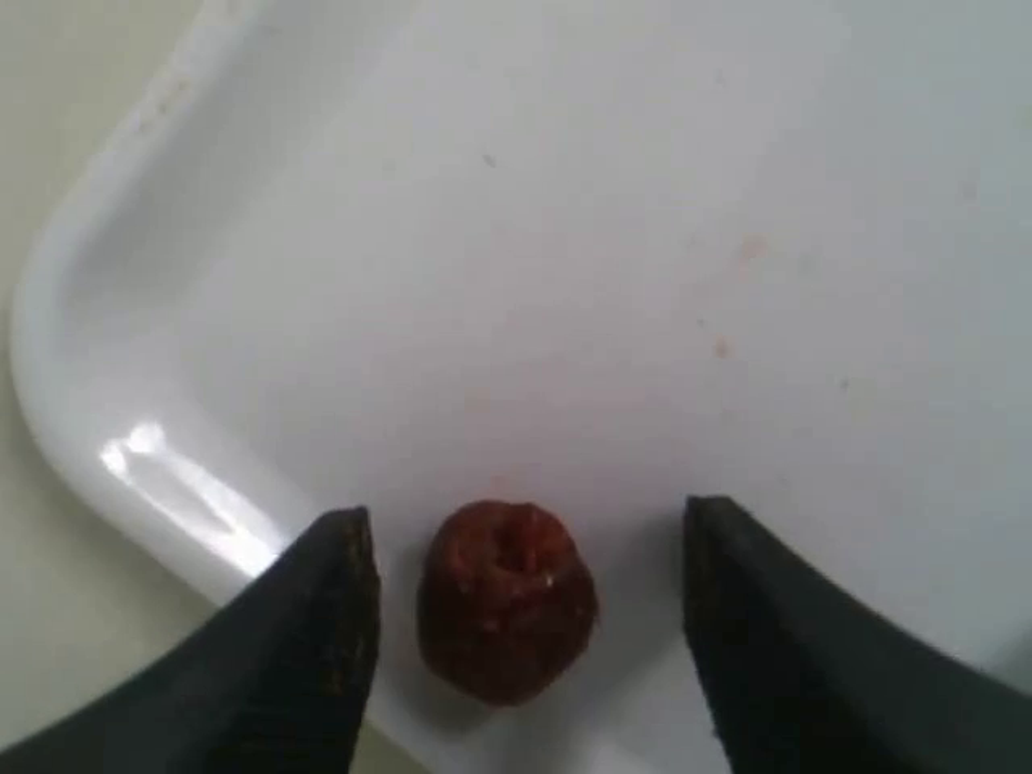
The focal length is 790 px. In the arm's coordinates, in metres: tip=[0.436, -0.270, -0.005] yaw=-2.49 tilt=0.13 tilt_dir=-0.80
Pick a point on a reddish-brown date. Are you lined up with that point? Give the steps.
Reddish-brown date: pixel (507, 613)
Where the gripper would land: (524, 562)
Error right in the picture ≈ -0.002 m
Error up in the picture ≈ -0.001 m
Picture right, in the arm's axes = (cos(yaw), sin(yaw)) = (cos(-2.49), sin(-2.49)) = (-0.795, -0.606)
Picture up, in the arm's axes = (-sin(yaw), cos(yaw)) = (0.606, -0.795)
Move = error right × picture right + error up × picture up = -0.002 × (-0.795, -0.606) + (-0.001) × (0.606, -0.795) = (0.001, 0.002) m
Goal = tip + move = (0.436, -0.270) + (0.001, 0.002) = (0.437, -0.268) m
Length of the move = √(0.001² + 0.002²) = 0.002 m
Lined up (within 0.02 m)? 0.002 < 0.02, so yes
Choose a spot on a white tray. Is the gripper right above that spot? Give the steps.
White tray: pixel (597, 258)
Where the gripper would land: (524, 562)
Error right in the picture ≈ 0.011 m
Error up in the picture ≈ 0.044 m
Picture right, in the arm's axes = (cos(yaw), sin(yaw)) = (cos(-2.49), sin(-2.49)) = (-0.795, -0.606)
Picture up, in the arm's axes = (-sin(yaw), cos(yaw)) = (0.606, -0.795)
Move = error right × picture right + error up × picture up = 0.011 × (-0.795, -0.606) + 0.044 × (0.606, -0.795) = (0.018, -0.042) m
Goal = tip + move = (0.436, -0.270) + (0.018, -0.042) = (0.454, -0.312) m
Length of the move = √(0.018² + (-0.042)²) = 0.046 m
Lined up (within 0.02 m)? 0.046 ≥ 0.02, so no
